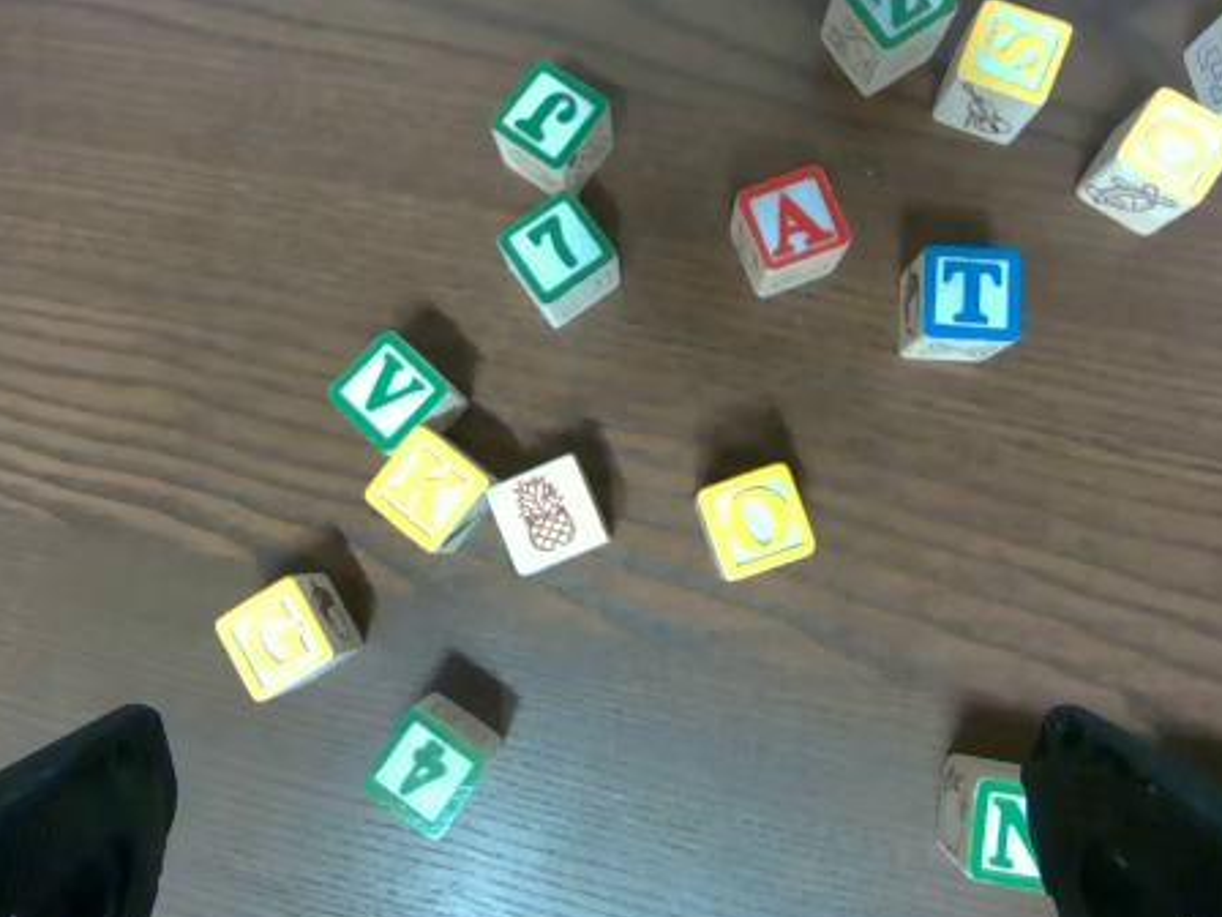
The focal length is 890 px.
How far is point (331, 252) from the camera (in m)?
0.328
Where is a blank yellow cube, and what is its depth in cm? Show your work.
Location: (290, 634)
Endpoints: (236, 663), (343, 603)
Apparent size = sqrt((343 - 236)^2 + (663 - 603)^2) = 123 px
Actual size ≈ 3.8 cm
Depth = focal length * actual size / apparent size = 890 * 3.8 / 123 = 27.5 cm
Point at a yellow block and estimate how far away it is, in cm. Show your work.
Location: (1016, 39)
Endpoints: (966, 35), (1059, 66)
Apparent size = sqrt((1059 - 966)^2 + (66 - 35)^2) = 98 px
Actual size ≈ 3.1 cm
Depth = focal length * actual size / apparent size = 890 * 3.1 / 98 = 28.2 cm
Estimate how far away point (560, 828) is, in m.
0.297
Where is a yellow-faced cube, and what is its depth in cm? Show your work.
Location: (751, 508)
Endpoints: (740, 476), (771, 569)
Apparent size = sqrt((771 - 740)^2 + (569 - 476)^2) = 98 px
Actual size ≈ 3.0 cm
Depth = focal length * actual size / apparent size = 890 * 3.0 / 98 = 27.2 cm
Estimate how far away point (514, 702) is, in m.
0.303
